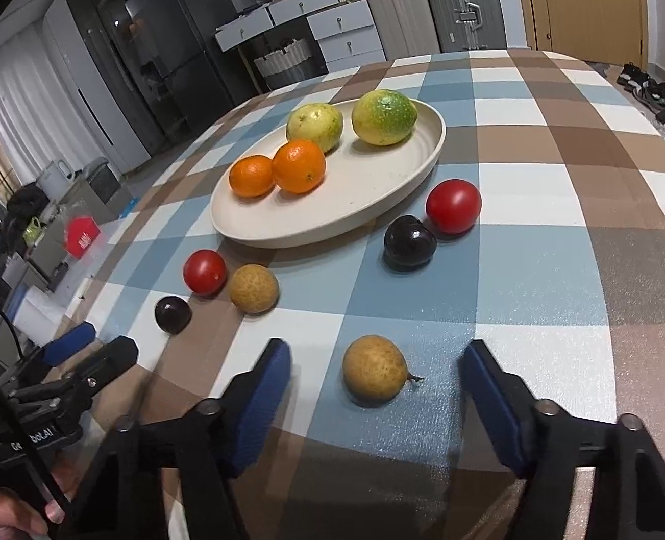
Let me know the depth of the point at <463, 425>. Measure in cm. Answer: 10.5 centimeters
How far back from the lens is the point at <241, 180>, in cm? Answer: 24.7 centimeters
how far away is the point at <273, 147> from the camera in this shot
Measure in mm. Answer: 303 millimeters
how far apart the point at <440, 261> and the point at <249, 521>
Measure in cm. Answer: 16.5 centimeters
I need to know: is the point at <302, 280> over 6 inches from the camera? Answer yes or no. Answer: Yes
